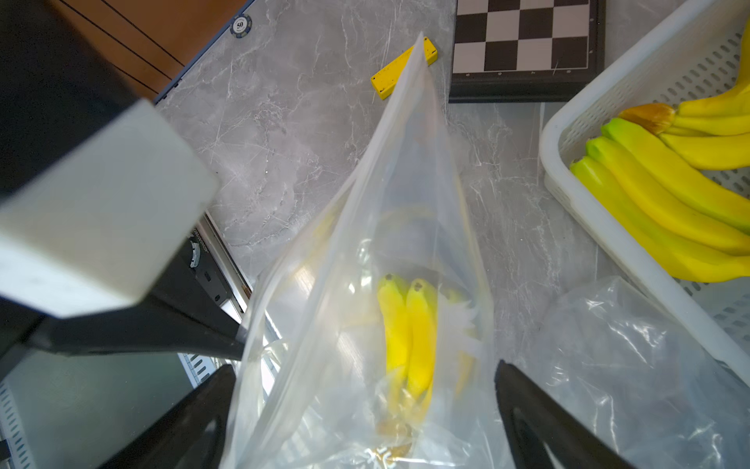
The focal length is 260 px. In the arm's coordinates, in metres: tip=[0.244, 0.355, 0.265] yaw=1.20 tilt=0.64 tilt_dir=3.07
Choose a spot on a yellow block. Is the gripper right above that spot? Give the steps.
Yellow block: at (385, 83)
Where the gripper would land: (408, 301)
Error right in the image: about -0.027 m
Error up in the image: about 0.275 m
Image right, in the arm's axes = (cos(yaw), sin(yaw)) = (cos(1.20), sin(1.20)) = (0.362, 0.932)
Image up, in the arm's axes = (-sin(yaw), cos(yaw)) = (-0.932, 0.362)
Move = error right * image right + error up * image up = -0.027 * (0.362, 0.932) + 0.275 * (-0.932, 0.362) = (-0.266, 0.074) m
New position = tip + move = (0.244, 0.355) + (-0.266, 0.074) = (-0.022, 0.429) m
Length of the move = sqrt((-0.266)^2 + 0.074^2) = 0.276 m
Lined up (within 0.02 m)? 0.276 >= 0.02, so no
